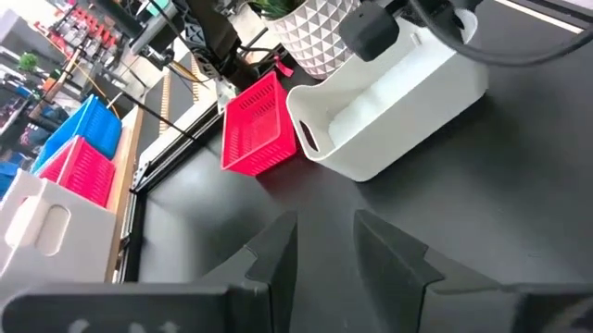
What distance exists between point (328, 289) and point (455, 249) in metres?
0.133

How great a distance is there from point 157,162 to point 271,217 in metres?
0.413

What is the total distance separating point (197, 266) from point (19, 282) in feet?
0.783

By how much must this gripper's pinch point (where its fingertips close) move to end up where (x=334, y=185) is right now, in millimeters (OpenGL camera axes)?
(35, -1, -269)

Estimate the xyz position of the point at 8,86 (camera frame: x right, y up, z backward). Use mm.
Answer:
(-3080, 880, -3154)

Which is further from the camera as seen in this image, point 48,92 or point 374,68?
point 48,92

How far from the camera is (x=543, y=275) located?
22.2cm

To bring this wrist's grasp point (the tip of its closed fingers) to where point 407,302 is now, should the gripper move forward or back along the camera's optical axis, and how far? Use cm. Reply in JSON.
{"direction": "back", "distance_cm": 4.5}

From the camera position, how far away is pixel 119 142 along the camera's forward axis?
0.499 metres

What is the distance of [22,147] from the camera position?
3253mm

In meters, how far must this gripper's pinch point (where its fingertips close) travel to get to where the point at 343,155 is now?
0.212

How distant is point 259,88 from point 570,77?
0.400m

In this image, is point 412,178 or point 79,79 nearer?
point 412,178

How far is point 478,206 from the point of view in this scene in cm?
27.0

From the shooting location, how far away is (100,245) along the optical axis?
1.046 feet

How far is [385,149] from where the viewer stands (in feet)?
1.069

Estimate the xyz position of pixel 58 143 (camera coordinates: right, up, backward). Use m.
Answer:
(-0.428, 0.045, -0.528)

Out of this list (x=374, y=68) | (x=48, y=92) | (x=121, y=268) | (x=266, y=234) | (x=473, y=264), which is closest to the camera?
(x=266, y=234)

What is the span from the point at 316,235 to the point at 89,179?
1.030ft

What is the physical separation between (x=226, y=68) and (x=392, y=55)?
0.297 meters

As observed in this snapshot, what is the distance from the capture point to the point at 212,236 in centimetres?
47.6

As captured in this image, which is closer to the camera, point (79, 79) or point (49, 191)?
point (49, 191)

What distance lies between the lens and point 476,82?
29.4 centimetres

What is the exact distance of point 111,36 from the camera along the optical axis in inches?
152.57

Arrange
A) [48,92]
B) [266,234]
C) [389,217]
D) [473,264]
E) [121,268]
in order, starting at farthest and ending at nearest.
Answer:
[48,92], [121,268], [389,217], [473,264], [266,234]

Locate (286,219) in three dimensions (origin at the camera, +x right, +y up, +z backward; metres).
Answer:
(-0.004, -0.016, -0.095)

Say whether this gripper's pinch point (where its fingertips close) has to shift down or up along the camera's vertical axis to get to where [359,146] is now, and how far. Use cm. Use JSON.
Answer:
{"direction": "up", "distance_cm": 4.3}
